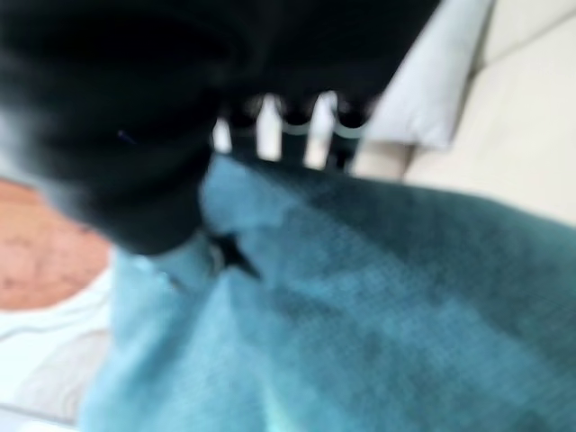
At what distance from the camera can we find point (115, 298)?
0.116 metres

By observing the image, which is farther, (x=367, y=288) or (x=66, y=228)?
(x=66, y=228)

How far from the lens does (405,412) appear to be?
0.074 metres

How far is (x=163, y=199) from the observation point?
6.3 centimetres

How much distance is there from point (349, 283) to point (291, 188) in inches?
1.40

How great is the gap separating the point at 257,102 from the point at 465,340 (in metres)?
0.094

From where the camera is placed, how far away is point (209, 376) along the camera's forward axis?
3.66 inches

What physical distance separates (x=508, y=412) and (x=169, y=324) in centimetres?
10.4

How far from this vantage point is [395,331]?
0.080 meters

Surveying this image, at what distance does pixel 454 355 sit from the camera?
0.250 ft

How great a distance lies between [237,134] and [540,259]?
0.108 meters

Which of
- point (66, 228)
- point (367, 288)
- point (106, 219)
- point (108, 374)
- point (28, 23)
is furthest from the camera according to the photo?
point (66, 228)

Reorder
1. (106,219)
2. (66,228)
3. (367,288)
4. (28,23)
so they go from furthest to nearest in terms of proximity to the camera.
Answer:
(66,228) → (367,288) → (106,219) → (28,23)

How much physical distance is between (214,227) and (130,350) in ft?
0.186

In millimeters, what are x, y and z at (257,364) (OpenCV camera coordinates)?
(-5, 41, 87)

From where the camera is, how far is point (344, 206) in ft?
0.299

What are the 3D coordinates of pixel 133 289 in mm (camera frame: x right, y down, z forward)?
(-56, 24, 113)

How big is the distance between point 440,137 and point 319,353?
1.836 ft

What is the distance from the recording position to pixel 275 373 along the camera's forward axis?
0.085m

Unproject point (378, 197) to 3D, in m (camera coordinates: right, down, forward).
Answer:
(0.034, -0.010, 0.092)

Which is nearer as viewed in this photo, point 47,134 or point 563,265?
point 47,134

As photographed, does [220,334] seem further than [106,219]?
Yes

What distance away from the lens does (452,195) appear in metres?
0.096
